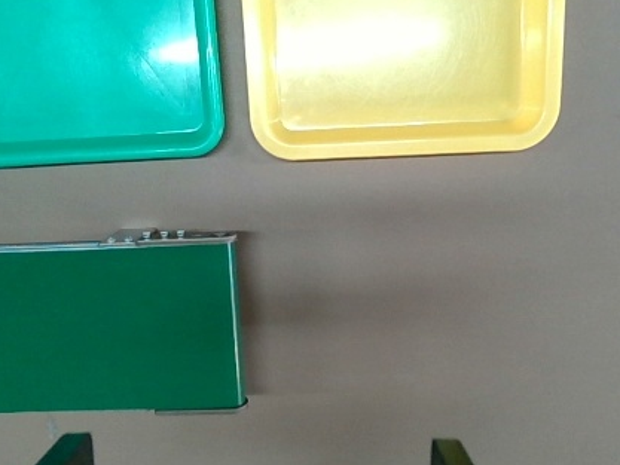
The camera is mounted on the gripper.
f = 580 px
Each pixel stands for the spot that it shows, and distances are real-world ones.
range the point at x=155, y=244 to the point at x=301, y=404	9.0 in
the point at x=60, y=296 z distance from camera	19.2 in
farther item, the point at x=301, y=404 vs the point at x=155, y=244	the point at x=301, y=404
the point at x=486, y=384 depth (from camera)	22.5 in
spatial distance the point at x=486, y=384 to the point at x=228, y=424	10.4 in
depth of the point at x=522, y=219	21.2 in
